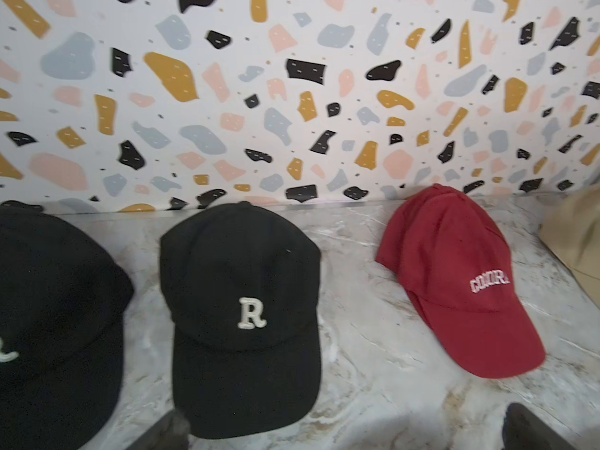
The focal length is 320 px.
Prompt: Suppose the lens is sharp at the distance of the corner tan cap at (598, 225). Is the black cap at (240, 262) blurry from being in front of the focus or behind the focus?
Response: in front of the focus

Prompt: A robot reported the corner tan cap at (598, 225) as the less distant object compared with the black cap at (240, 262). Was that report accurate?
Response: no

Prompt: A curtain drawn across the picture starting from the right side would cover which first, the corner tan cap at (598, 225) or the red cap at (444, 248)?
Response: the corner tan cap

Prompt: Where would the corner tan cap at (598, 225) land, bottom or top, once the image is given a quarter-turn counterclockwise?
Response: top

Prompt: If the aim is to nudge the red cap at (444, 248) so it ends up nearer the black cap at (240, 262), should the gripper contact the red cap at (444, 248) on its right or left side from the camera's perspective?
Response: right

